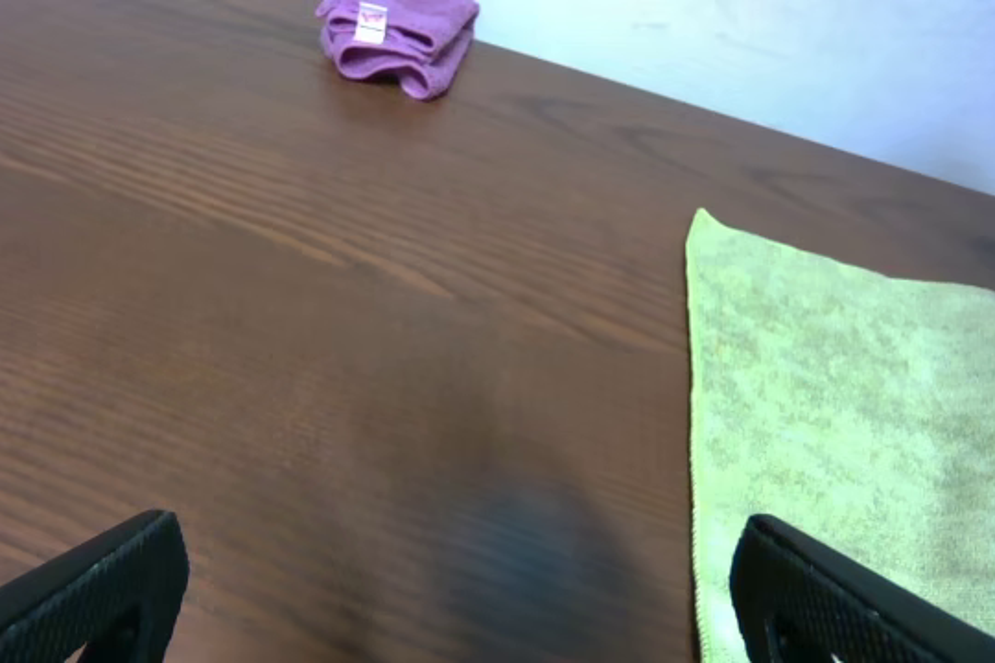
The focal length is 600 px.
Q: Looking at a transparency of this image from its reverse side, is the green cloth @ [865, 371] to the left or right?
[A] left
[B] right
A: A
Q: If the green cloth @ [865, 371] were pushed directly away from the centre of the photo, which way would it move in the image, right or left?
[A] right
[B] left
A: A
